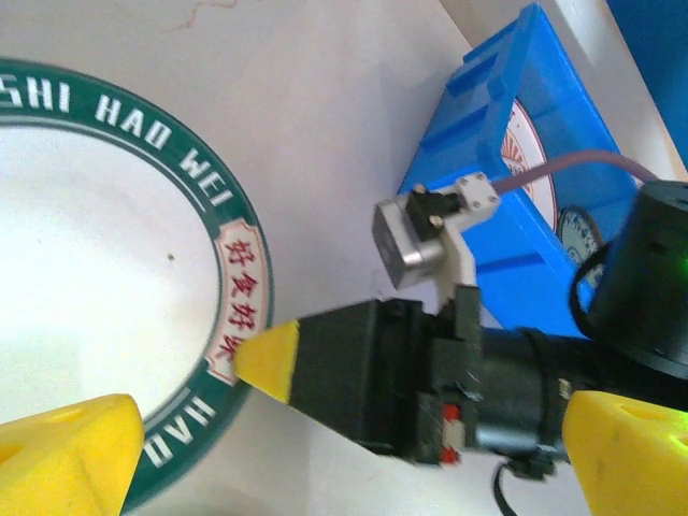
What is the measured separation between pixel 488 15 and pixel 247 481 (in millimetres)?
542

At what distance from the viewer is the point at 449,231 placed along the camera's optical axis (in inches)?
7.77

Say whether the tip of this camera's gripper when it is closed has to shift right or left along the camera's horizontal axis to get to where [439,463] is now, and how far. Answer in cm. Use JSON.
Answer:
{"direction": "right", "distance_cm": 3.0}

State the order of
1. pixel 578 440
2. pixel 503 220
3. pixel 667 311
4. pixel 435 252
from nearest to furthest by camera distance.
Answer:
pixel 578 440
pixel 667 311
pixel 435 252
pixel 503 220

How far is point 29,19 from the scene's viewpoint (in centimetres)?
19.2

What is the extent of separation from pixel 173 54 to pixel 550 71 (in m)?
0.358

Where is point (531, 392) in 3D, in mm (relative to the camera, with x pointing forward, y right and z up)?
(168, 75, -54)

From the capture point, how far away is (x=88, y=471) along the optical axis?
77 mm

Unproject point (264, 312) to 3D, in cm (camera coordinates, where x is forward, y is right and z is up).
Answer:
(22.6, -4.2, -2.9)

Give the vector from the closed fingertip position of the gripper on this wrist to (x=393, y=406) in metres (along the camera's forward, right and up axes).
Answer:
(0.075, 0.018, -0.025)

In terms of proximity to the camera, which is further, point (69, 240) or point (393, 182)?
point (393, 182)

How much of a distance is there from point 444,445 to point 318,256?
0.155 metres

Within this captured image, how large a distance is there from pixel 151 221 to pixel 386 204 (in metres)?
0.115

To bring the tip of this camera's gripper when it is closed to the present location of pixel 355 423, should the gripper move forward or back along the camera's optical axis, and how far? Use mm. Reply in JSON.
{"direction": "forward", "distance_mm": 69}

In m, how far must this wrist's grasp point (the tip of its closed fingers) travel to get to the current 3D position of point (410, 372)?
0.085

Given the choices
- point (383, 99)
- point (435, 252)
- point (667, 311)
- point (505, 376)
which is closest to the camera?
point (667, 311)

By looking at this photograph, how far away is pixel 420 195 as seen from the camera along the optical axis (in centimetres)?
20.6

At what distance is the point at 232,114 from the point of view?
25.5 centimetres

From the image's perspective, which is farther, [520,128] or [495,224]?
[520,128]

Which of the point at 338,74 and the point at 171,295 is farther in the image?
the point at 338,74

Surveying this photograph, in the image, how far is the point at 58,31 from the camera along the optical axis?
0.199 metres

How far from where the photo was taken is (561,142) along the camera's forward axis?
0.466 meters

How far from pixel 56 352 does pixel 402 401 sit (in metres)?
0.140

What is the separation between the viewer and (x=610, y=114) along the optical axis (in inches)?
21.66

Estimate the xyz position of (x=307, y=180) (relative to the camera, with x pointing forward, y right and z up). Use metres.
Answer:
(0.283, -0.024, 0.052)

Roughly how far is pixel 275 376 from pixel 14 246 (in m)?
0.116

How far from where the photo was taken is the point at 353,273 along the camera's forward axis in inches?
11.41
